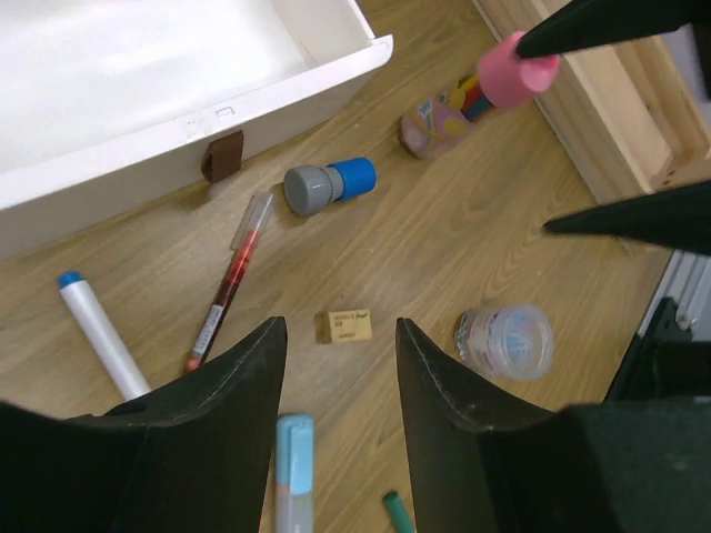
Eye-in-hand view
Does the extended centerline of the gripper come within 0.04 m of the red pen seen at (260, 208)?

No

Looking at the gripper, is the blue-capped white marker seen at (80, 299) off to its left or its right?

left

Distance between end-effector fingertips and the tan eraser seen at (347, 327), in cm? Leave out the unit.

15.6

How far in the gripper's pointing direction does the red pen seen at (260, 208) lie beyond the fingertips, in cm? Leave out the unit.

13.8

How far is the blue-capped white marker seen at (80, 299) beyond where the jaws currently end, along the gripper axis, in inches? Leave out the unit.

2.1

